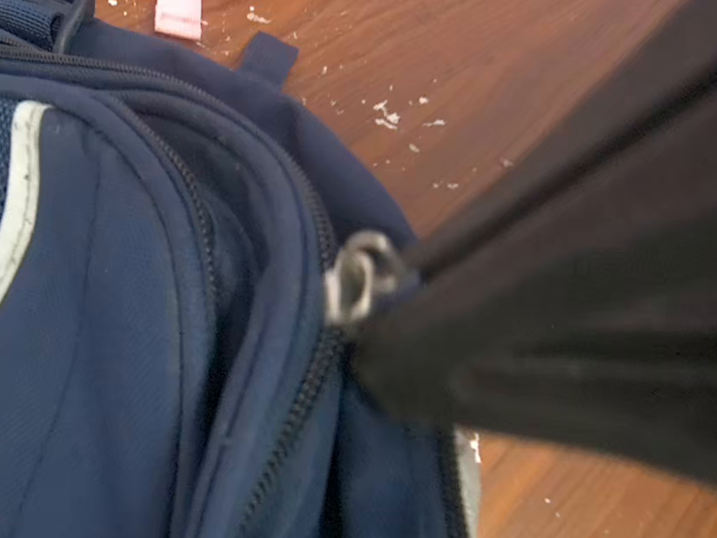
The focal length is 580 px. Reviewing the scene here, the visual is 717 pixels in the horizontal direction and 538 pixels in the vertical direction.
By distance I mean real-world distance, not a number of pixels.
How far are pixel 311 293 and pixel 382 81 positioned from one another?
244 millimetres

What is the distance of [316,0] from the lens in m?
0.335

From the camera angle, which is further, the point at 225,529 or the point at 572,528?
the point at 572,528

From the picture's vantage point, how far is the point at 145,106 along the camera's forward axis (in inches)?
5.87

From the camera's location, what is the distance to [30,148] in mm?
123

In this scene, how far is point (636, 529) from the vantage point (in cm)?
26.9

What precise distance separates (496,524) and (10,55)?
0.231 m

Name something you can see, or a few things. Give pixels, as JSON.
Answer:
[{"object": "slider", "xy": [360, 273]}]

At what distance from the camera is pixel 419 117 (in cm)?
32.2

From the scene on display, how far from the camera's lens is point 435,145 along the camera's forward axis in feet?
1.042

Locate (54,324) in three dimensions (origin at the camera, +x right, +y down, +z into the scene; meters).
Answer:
(-0.062, 0.011, 0.111)

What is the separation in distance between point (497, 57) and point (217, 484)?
1.083ft

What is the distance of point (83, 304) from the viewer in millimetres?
113

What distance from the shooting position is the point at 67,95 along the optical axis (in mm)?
133

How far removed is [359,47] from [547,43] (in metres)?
0.123

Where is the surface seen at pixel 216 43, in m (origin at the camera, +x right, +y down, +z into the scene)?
(-0.073, -0.110, 0.291)

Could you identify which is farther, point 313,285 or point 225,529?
point 313,285
